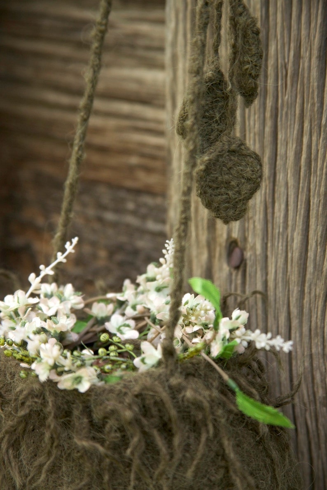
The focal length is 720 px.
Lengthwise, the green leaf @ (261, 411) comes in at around 35 millimetres.
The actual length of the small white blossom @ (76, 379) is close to 26 millimetres.
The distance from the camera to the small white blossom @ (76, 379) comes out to 400 millimetres.
